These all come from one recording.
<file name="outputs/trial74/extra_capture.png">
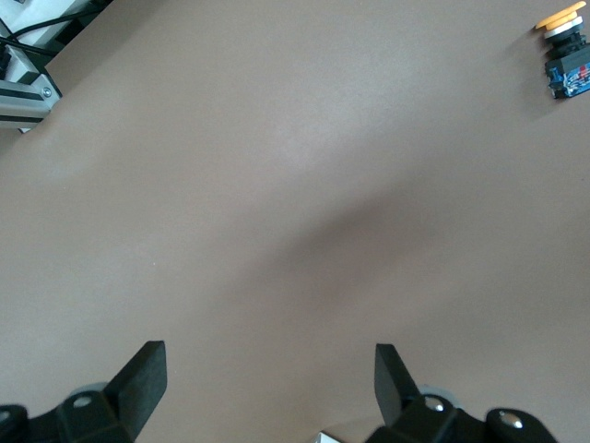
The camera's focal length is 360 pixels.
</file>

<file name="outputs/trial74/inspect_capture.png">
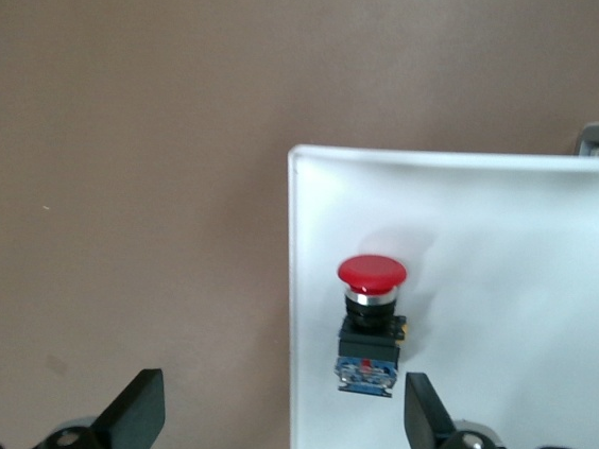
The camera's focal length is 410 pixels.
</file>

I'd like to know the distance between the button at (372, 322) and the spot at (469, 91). 227 mm
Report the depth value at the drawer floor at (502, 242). 226 mm
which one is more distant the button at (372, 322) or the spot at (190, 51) the spot at (190, 51)
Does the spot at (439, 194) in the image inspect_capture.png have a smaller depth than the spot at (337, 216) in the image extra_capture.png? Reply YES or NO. YES
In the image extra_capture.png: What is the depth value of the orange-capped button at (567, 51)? 341 mm
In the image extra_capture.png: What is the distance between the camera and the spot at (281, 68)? 402 mm
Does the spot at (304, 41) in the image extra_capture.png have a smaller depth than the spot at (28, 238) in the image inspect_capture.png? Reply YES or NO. YES
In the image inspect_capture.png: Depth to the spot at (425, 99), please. 354 mm
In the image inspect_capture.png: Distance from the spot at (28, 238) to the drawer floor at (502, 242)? 525 mm
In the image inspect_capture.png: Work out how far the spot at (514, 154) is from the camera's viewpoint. 346 mm
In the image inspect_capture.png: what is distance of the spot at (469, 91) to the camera 343 mm
